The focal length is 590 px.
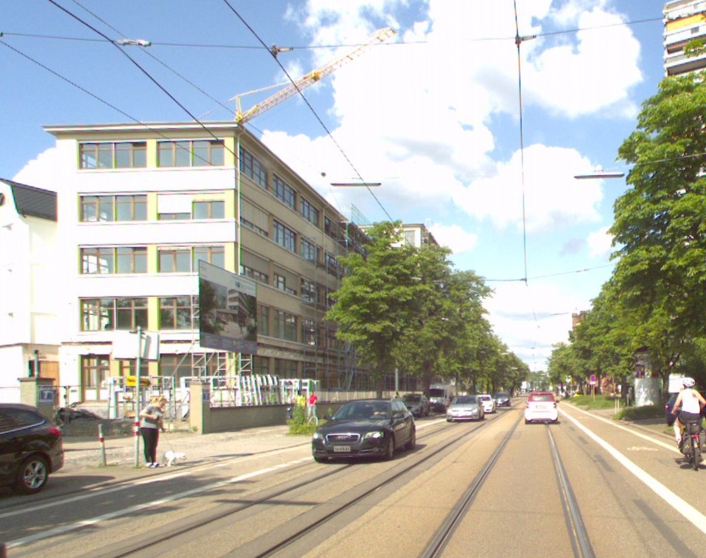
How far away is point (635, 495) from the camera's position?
302 inches

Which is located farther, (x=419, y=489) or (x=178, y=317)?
(x=178, y=317)

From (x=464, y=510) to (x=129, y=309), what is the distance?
4613cm

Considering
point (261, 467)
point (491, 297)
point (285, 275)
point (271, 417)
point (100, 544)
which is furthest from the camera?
point (285, 275)

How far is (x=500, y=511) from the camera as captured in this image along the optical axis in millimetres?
7016

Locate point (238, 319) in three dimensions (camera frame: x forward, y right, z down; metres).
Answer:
(29.67, -4.83, 1.95)

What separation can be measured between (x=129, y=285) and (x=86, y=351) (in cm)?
572

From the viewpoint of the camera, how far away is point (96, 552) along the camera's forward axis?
6.44 metres

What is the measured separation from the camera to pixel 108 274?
51168mm

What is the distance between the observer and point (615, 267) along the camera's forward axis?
20835mm

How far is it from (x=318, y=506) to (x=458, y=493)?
6.61ft

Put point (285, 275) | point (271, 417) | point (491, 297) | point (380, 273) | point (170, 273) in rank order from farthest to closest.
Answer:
point (285, 275)
point (170, 273)
point (491, 297)
point (380, 273)
point (271, 417)

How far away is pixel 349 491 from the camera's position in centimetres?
935

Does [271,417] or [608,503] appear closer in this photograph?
[608,503]

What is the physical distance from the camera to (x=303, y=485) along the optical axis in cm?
1026

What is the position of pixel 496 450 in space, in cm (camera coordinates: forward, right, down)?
(1444, 357, 425)

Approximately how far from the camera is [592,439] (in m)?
17.3

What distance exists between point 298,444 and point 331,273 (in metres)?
45.6

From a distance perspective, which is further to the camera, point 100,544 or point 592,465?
point 592,465

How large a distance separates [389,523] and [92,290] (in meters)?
48.2

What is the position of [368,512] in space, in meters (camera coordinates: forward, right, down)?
(7.53, 0.17, 2.93)

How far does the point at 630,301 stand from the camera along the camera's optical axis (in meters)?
22.4

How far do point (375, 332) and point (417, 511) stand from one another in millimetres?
24175
